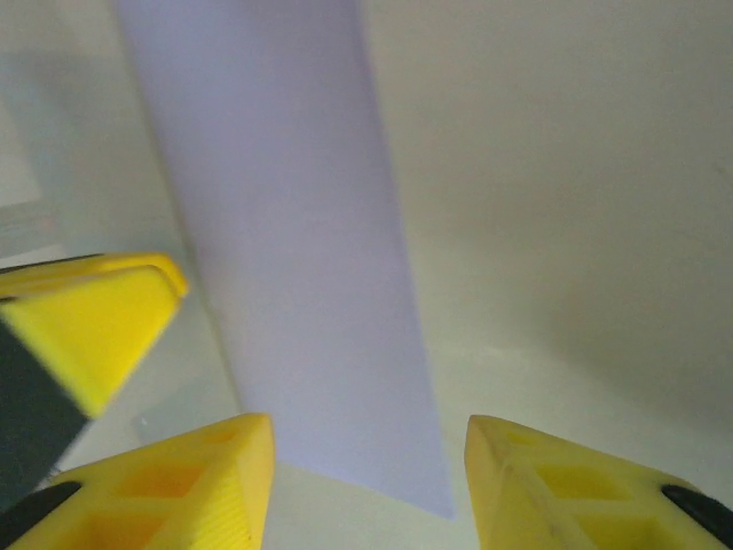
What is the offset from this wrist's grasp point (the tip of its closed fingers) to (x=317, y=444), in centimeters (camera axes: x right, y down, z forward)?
(-2.0, 3.3, 8.3)

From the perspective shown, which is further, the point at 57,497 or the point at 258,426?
the point at 258,426

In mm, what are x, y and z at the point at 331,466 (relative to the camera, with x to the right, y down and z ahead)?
(-13, 75, 176)

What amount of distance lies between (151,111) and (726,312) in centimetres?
17.8

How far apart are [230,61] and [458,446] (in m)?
0.131

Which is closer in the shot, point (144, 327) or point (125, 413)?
point (144, 327)

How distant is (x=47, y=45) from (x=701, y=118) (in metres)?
0.236

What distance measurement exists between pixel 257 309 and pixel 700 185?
5.40 inches

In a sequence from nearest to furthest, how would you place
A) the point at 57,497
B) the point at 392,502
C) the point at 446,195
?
1. the point at 57,497
2. the point at 446,195
3. the point at 392,502

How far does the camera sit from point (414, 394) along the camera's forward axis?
5.31 inches

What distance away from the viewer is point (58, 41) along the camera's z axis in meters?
0.184

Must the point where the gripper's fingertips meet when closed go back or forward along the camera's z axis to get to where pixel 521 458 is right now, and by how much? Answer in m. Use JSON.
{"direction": "back", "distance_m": 0.023}

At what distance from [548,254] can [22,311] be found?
0.390ft

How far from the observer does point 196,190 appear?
6.45 inches

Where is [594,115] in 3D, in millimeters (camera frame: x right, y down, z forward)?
(42, -29, 81)

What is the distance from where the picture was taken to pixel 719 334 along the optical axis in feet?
0.268

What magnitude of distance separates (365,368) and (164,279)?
0.067m

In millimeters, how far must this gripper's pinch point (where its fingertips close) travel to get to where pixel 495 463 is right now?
28

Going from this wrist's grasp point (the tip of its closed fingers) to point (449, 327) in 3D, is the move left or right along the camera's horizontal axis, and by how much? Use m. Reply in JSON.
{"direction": "right", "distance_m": 0.021}

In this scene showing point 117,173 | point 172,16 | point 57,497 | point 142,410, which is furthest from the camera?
point 142,410

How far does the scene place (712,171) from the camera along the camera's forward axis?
0.074 m

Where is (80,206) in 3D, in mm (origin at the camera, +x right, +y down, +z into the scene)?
(-147, -35, 231)

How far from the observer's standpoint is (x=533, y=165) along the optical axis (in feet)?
0.298

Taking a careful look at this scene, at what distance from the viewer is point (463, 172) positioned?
10.0 cm

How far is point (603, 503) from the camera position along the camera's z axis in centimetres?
6.0

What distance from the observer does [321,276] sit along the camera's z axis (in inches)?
5.54

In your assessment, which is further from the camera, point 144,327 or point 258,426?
point 144,327
